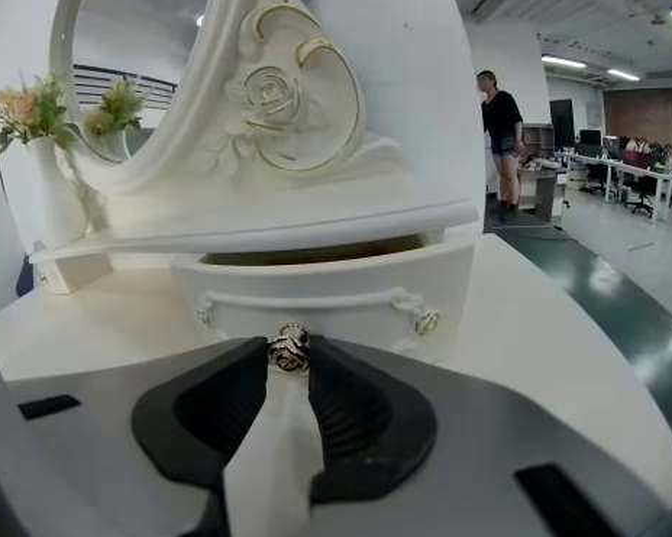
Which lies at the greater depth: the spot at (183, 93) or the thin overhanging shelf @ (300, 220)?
The spot at (183, 93)
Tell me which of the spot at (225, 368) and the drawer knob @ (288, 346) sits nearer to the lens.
The spot at (225, 368)
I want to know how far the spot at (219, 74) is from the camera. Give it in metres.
Around 0.146 m
